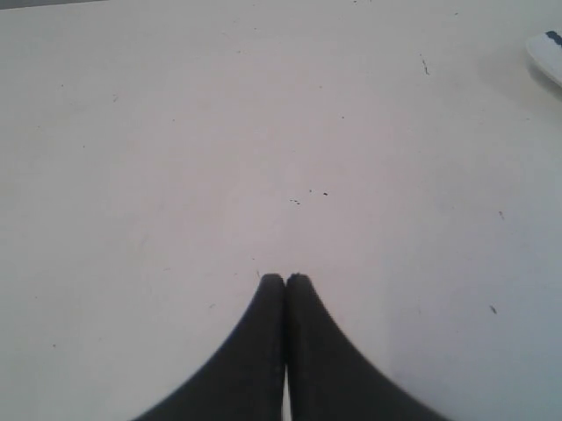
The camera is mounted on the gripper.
How much further from the lens than pixel <291, 316> is pixel <17, 43>, in cm? No need to be exact.
48 cm

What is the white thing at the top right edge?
It's a white object with a rounded corner and a dark spot, but too little of it shows to say what it is.

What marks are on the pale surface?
It has small, scattered dark specks and short streaks.

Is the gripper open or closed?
The gripper looks closed, with its two dark fingers meeting along a line.

Please compare pixel <392, 20> and pixel <71, 381> and say which is nearer to the camera.
pixel <71, 381>

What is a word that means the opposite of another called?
It is called an antonym.

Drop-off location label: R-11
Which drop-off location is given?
R-11

Camera-to-spot seen at <546, 54> range, in cm? No need to be exact.
40 cm

